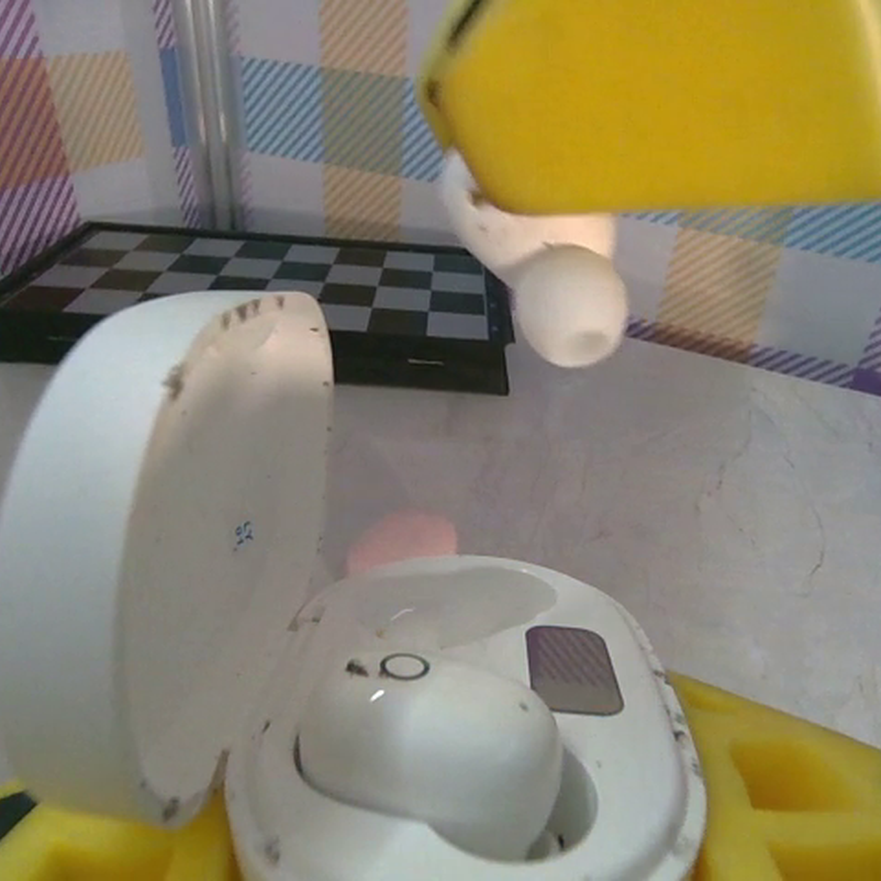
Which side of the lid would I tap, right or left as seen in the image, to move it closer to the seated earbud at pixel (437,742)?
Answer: left
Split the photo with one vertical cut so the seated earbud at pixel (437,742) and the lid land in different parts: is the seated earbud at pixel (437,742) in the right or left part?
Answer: right
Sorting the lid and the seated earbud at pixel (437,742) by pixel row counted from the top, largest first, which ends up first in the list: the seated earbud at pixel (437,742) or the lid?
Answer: the seated earbud
